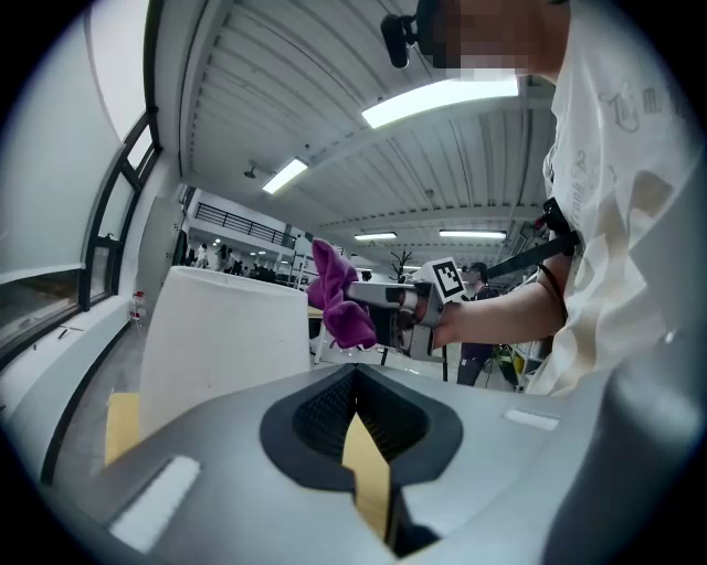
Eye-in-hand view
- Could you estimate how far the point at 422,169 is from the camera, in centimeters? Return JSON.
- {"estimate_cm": 190.4}
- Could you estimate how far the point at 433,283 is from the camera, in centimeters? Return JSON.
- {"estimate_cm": 22.1}
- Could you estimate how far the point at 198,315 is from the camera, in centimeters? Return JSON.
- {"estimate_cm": 8.8}
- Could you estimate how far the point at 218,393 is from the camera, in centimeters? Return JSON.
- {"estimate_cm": 8.5}
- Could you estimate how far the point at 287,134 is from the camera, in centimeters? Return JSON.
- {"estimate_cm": 162.3}
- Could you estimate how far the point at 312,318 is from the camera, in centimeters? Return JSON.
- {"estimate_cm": 215.1}
